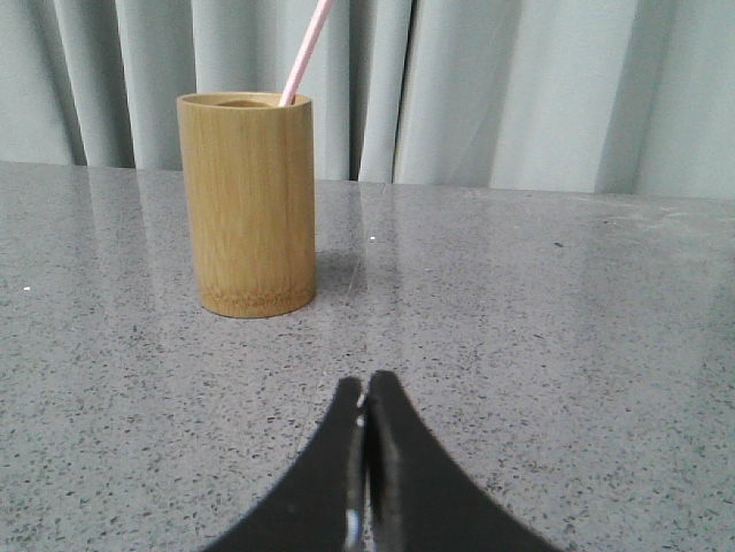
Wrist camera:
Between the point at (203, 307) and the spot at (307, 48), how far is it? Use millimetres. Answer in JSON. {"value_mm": 178}
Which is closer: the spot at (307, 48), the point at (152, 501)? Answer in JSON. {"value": "point at (152, 501)"}
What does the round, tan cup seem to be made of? It seems to be made of bamboo or wood.
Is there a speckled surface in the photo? Yes, there is.
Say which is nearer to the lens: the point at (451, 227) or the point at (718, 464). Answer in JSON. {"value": "point at (718, 464)"}
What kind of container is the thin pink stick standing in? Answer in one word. Cup
